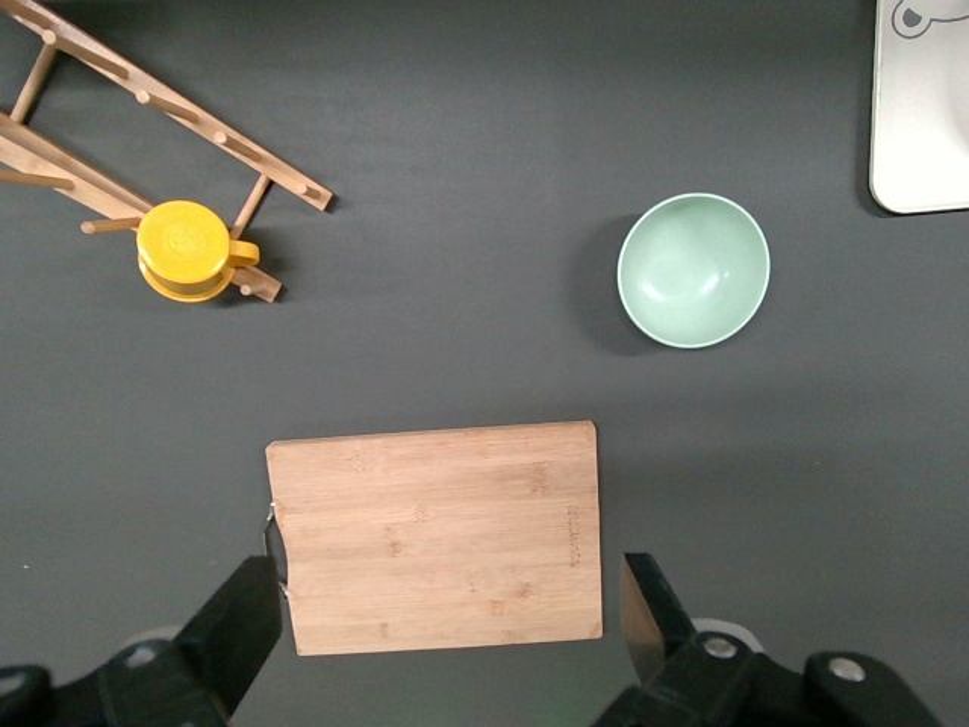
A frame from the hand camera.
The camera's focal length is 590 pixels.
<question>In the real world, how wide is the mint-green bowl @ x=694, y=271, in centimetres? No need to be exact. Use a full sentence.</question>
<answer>The span of the mint-green bowl @ x=694, y=271 from edge to edge is 13 centimetres.</answer>
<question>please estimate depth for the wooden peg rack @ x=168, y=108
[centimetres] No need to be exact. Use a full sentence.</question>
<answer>The distance between the lens and the wooden peg rack @ x=168, y=108 is 47 centimetres.</answer>
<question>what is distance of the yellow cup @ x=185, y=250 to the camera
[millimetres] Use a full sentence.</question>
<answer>The yellow cup @ x=185, y=250 appears at a camera distance of 459 millimetres.</answer>
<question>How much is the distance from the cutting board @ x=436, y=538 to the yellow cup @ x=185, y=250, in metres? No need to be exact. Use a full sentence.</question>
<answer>The segment joining the cutting board @ x=436, y=538 and the yellow cup @ x=185, y=250 has a length of 0.36 metres.</answer>
